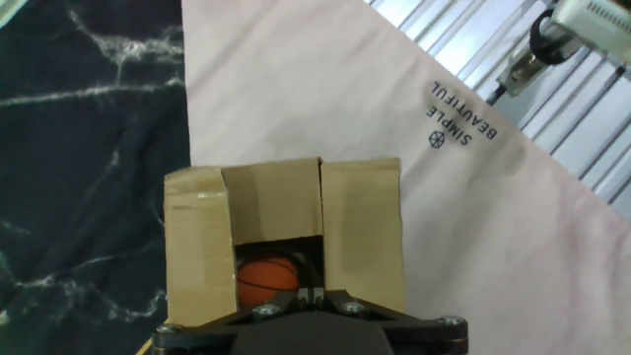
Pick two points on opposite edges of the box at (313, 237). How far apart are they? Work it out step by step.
Physical size ≈ 16.3 cm
Edges: (166, 248), (401, 231)
Apparent size = √((401 - 166)² + (248 - 231)²) = 236 px
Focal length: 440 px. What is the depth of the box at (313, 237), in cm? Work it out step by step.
Depth = focal length × physical size / apparent size = 440 × 16.3 / 236 = 30.4 cm
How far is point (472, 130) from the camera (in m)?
0.463
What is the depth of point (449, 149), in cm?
46.2
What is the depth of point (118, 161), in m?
0.458
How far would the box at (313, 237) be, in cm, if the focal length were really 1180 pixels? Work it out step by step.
Depth = focal length × physical size / apparent size = 1180 × 16.3 / 236 = 81.5 cm
